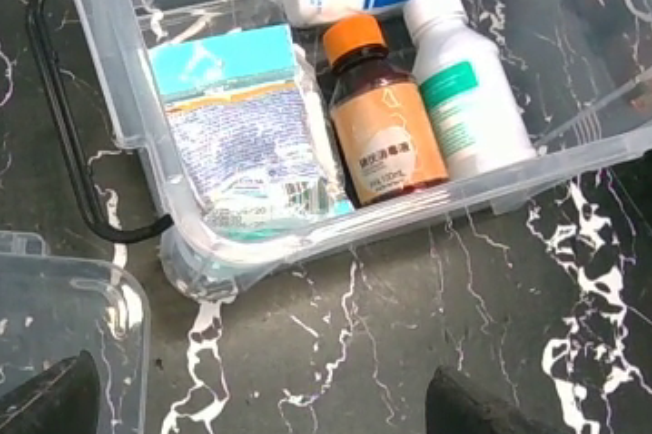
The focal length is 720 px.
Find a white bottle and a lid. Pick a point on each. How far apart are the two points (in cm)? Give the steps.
White bottle: pixel (458, 73), depth ≈ 34.1 cm
Lid: pixel (355, 33), depth ≈ 34.3 cm
Offset across the image ≈ 5.3 cm
Depth offset = 34.3 − 34.1 = 0.2 cm
Distance = √(offset across the image² + depth offset²) = √(5.3² + 0.2²) = 5.3 cm
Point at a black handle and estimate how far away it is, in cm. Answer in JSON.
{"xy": [51, 78], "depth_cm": 28.3}
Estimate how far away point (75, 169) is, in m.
0.278
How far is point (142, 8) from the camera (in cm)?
36.2
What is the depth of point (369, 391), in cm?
35.5
